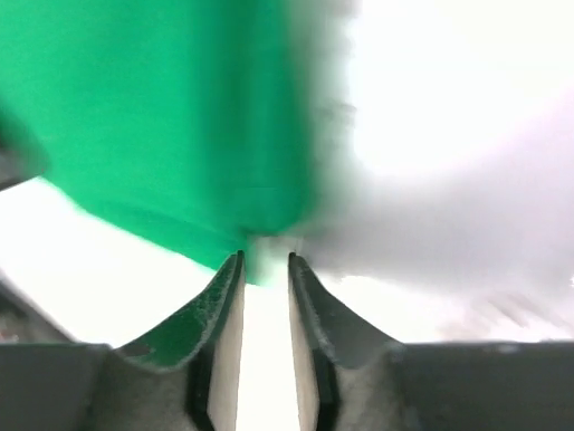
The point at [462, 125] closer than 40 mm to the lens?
no

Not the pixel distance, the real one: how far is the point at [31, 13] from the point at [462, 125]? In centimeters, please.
~15.7 cm

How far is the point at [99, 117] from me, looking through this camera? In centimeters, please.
About 16.8 cm.

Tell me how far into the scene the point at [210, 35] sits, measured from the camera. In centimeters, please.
12.3 cm, roughly.

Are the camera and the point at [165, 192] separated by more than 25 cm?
no

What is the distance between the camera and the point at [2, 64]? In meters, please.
About 0.182 m.

